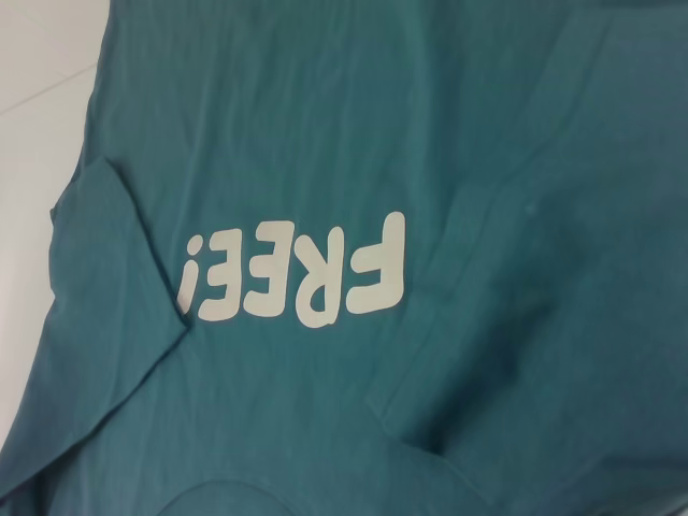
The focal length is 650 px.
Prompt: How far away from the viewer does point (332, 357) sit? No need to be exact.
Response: 32 cm

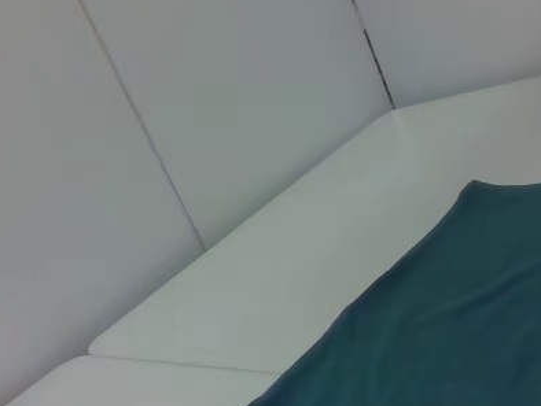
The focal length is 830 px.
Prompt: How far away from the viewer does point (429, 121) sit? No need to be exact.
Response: 107 cm

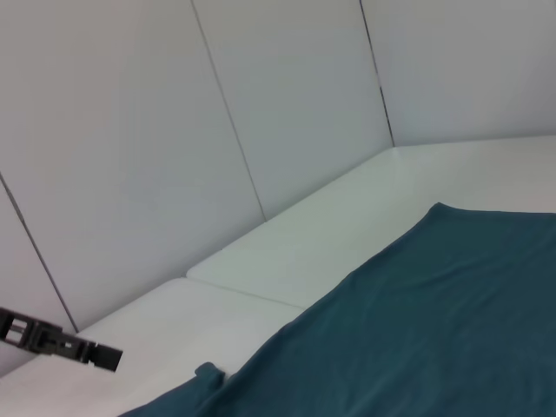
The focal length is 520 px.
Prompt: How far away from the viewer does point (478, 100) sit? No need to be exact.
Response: 101 cm

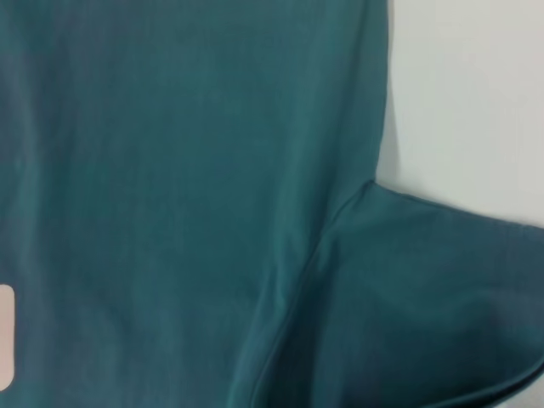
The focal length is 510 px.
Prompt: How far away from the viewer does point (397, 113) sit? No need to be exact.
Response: 23 cm

